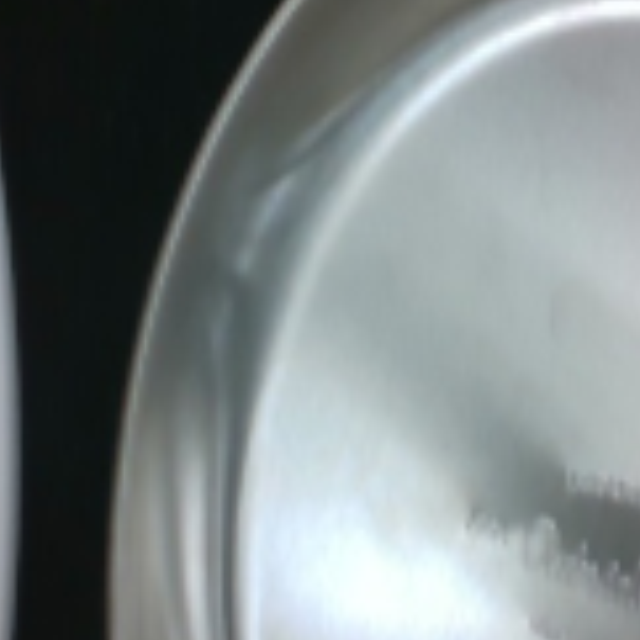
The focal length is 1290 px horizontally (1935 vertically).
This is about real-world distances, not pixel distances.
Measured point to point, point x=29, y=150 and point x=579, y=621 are 10.8 cm apart.
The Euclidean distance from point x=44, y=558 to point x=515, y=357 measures 8.3 cm.
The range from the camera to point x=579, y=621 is 20.9 cm.
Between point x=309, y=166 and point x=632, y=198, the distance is 5.3 cm.
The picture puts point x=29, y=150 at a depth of 22.8 cm.
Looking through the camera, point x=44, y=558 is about 22.4 cm away.
